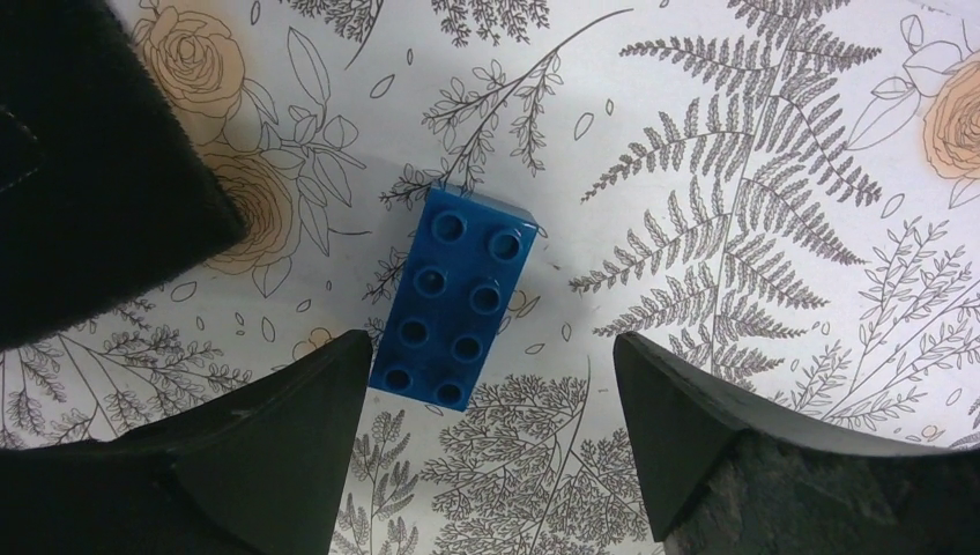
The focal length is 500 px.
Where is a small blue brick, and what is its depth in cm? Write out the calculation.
Pixel: (474, 234)
Edges: (401, 282), (501, 316)
Size in pixels = sqrt((501 - 401)^2 + (316 - 282)^2) = 106 px
Physical size ≈ 3.0 cm
Distance = focal length * physical size / size in pixels = 500 * 3.0 / 106 = 14.2 cm
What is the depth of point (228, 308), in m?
0.160
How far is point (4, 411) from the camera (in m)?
0.166
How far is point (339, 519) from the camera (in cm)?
19.1
